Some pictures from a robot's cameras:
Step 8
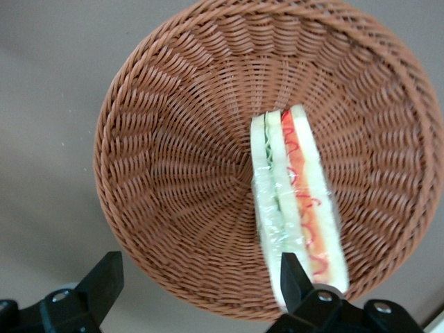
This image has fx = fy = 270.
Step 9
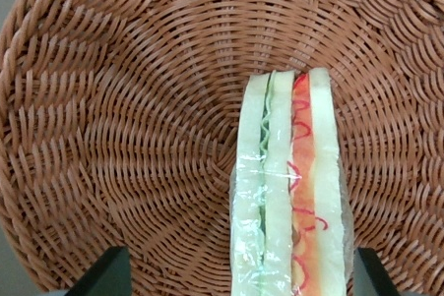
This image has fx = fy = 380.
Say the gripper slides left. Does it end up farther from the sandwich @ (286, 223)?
yes
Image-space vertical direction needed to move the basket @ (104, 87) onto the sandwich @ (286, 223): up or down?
down
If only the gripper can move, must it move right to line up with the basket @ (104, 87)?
no
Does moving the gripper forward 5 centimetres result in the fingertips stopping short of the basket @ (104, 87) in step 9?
yes
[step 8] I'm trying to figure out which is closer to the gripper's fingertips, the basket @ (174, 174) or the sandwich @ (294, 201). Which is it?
the sandwich
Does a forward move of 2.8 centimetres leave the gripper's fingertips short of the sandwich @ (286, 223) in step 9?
no
